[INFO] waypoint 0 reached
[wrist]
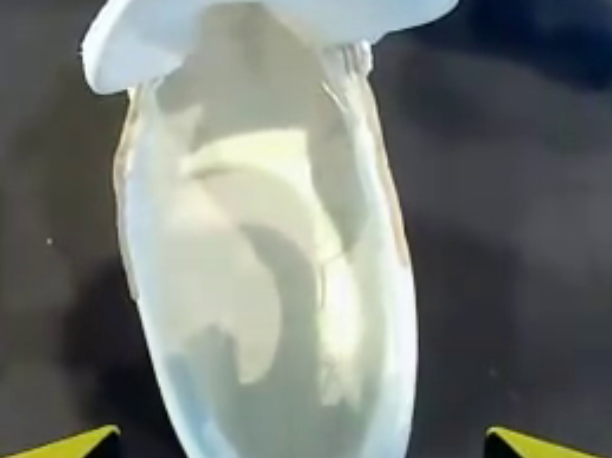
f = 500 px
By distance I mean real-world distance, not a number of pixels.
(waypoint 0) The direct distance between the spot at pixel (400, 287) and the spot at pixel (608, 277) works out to 7.3 inches.
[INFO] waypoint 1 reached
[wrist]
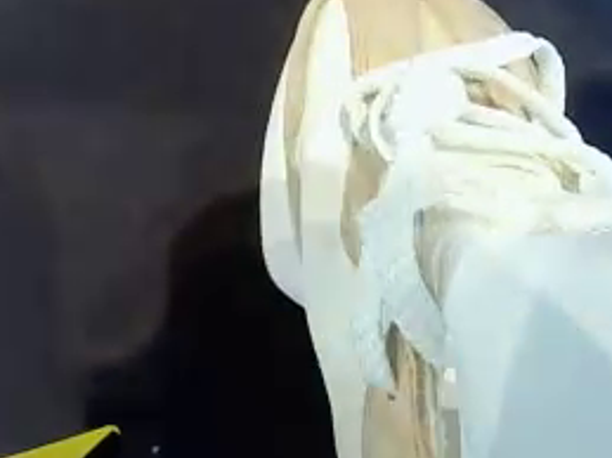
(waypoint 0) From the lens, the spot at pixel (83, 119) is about 9.1 inches away.
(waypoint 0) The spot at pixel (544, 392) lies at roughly 9.7 inches from the camera.
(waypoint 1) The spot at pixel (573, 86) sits 8.3 inches from the camera.
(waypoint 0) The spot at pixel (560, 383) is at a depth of 9.8 inches.
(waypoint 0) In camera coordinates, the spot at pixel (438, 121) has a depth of 10.1 inches.
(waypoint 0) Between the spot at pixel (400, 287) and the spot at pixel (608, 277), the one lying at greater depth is the spot at pixel (608, 277).
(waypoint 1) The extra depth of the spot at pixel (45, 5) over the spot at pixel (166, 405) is 1.2 inches.
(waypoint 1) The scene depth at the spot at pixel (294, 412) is 6.8 inches.
